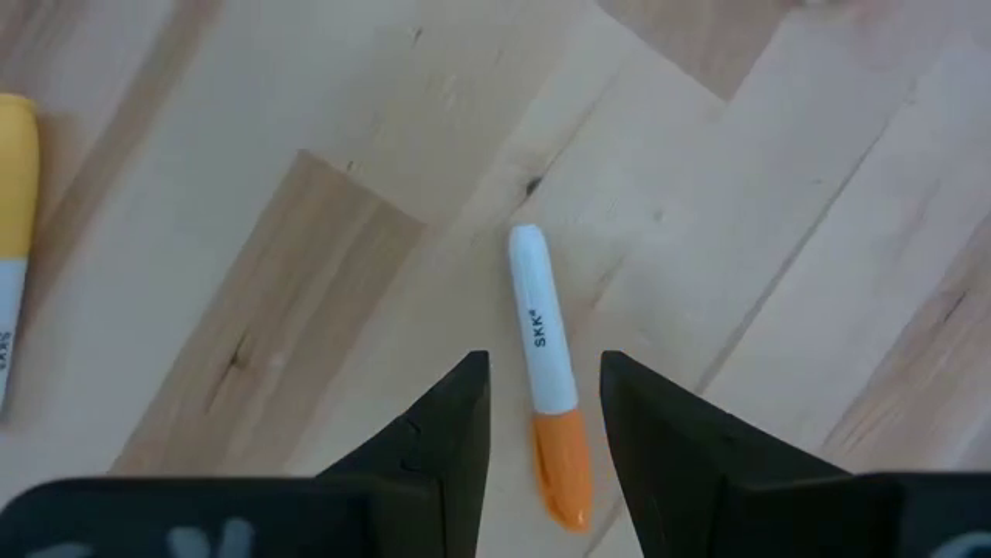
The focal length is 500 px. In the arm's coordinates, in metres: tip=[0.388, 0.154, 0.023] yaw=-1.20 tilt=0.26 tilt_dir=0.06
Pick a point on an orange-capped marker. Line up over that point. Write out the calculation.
Orange-capped marker: at (545, 386)
Spot straight below the gripper: (527, 338)
Gap right in the picture ≈ 0.006 m
Gap up in the picture ≈ -0.013 m
Picture right, in the arm's axes = (cos(yaw), sin(yaw)) = (cos(-1.20), sin(-1.20)) = (0.362, -0.932)
Picture up, in the arm's axes = (-sin(yaw), cos(yaw)) = (0.932, 0.362)
Move = gap right * picture right + gap up * picture up = 0.006 * (0.362, -0.932) + (-0.013) * (0.932, 0.362) = (-0.010, -0.010) m
Target = tip + move = (0.388, 0.154) + (-0.010, -0.010) = (0.378, 0.144) m
Distance to move = sqrt((-0.010)^2 + (-0.010)^2) = 0.014 m
Lined up already (within 0.02 m)? 0.014 < 0.02, so yes
